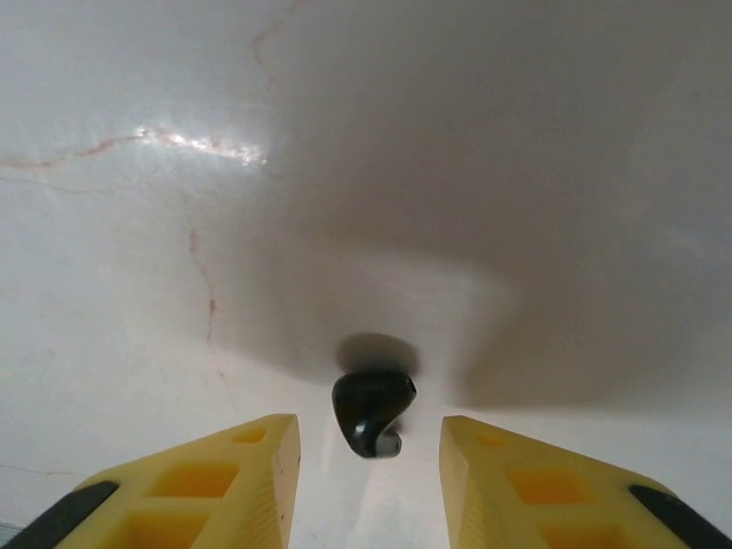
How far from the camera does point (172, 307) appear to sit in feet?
0.30

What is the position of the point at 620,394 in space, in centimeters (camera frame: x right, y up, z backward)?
(5.2, -2.4, -8.9)

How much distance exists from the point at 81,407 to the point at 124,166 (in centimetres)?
9.1

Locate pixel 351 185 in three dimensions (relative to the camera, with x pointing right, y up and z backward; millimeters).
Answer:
(-2, 13, -67)

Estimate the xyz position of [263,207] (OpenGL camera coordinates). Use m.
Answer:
(-0.016, 0.010, -0.072)

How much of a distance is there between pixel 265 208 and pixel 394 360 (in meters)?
0.04

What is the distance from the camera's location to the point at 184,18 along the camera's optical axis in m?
0.06

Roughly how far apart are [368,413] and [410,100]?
2.38 inches

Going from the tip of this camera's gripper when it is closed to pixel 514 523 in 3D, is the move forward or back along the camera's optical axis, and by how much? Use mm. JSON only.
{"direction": "back", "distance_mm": 39}

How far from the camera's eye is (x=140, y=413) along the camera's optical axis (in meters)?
0.12

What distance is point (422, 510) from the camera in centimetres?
13.9

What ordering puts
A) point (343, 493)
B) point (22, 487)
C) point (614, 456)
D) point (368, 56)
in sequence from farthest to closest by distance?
1. point (22, 487)
2. point (343, 493)
3. point (614, 456)
4. point (368, 56)

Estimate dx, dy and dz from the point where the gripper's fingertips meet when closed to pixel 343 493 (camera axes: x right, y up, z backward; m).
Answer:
(-0.007, -0.035, -0.046)

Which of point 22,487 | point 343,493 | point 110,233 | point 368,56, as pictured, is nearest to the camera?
point 368,56

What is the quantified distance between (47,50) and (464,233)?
0.210 ft

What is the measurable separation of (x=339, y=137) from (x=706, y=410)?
8.9 centimetres

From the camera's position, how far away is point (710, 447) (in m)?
0.10

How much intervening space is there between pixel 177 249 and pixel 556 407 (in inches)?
3.27

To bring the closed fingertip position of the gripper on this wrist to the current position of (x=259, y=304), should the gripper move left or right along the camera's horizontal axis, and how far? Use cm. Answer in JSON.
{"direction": "left", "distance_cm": 2.2}

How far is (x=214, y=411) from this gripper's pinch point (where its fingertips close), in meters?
0.05

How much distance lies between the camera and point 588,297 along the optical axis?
0.244 feet

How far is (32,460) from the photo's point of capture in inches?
6.40

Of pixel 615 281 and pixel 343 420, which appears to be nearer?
pixel 615 281

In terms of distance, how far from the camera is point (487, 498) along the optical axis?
6.1cm

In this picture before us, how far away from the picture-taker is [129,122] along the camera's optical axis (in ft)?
0.21

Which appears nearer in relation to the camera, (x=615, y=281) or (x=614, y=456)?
(x=615, y=281)
